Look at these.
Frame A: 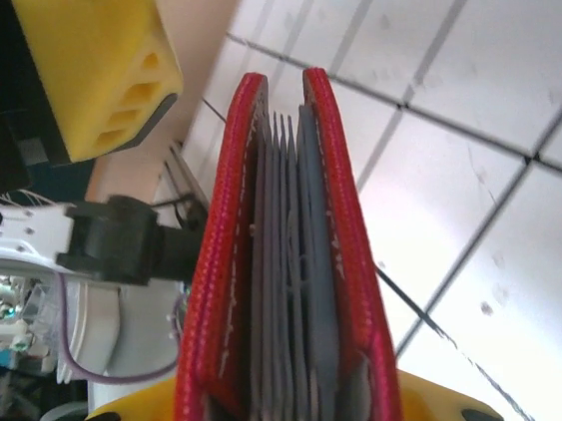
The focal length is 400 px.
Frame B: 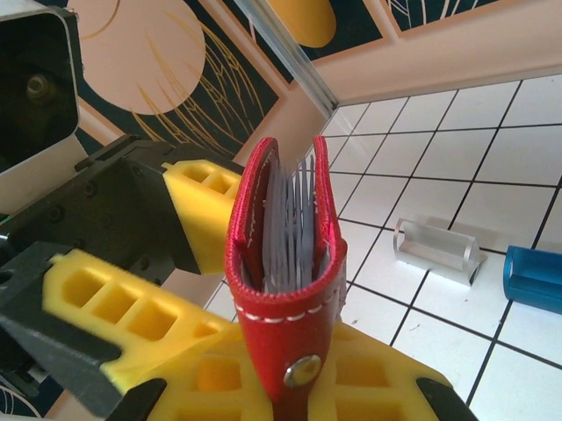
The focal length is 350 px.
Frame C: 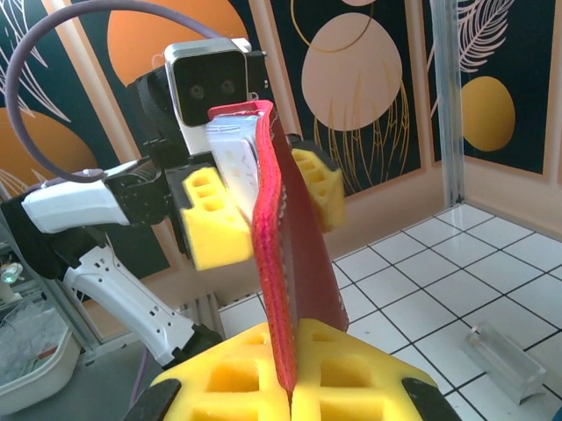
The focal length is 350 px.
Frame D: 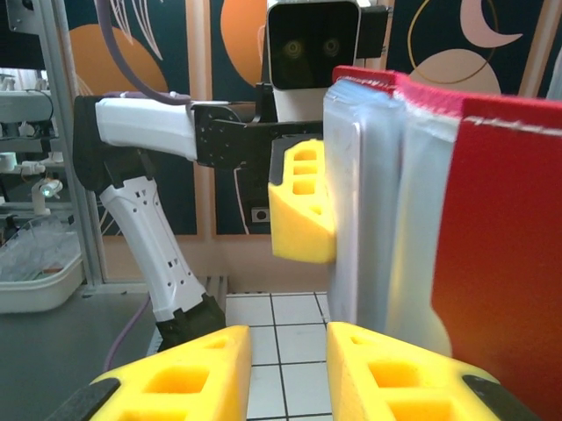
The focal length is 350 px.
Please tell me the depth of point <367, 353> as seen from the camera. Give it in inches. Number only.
2.8
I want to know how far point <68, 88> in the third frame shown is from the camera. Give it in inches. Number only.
24.9
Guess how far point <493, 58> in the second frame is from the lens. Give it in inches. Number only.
22.7
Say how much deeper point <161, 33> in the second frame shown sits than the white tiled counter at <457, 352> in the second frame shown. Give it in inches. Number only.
12.0
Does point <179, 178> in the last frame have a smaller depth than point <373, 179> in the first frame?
No.
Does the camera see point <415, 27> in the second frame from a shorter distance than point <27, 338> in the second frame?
No.
